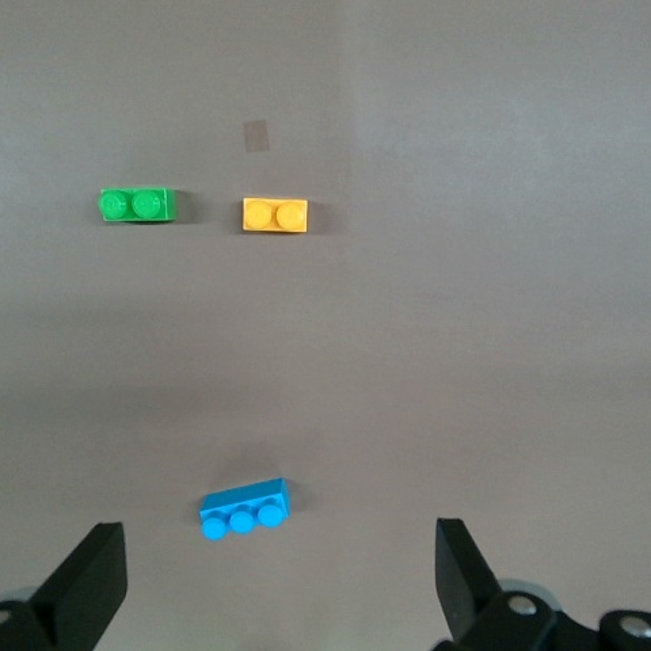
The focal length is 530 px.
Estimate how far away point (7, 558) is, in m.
0.629
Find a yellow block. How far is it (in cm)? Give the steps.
Pixel: (274, 216)
Edge pixels: (243, 214), (307, 216)
Size in the image = √((307 − 243)² + (216 − 214)²) = 64 px
True size ≈ 6.1 cm
Depth = focal length × true size ÷ size in the image = 530 × 6.1 ÷ 64 = 50.5 cm
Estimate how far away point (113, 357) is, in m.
0.579
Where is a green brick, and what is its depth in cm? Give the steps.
Pixel: (124, 204)
Edge pixels: (99, 204), (175, 204)
Size in the image = 175 − 99 = 76 px
True size ≈ 7.2 cm
Depth = focal length × true size ÷ size in the image = 530 × 7.2 ÷ 76 = 50.2 cm
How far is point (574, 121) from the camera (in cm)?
53.7
